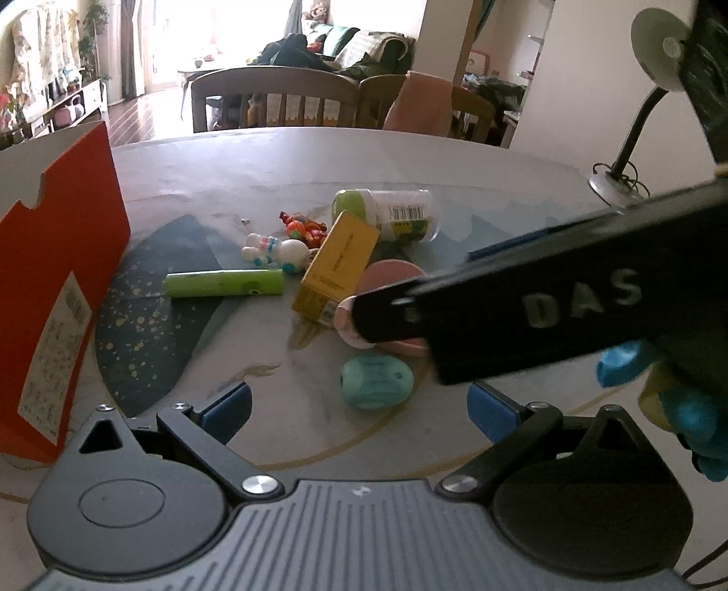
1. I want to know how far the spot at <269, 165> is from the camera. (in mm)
~357 mm.
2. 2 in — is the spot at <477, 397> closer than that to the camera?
No.
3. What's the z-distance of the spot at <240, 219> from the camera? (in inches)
~11.0 in.
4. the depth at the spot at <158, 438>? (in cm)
~7.9 cm.
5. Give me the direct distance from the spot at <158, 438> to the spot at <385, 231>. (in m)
~0.210 m.
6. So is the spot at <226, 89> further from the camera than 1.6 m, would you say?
No.
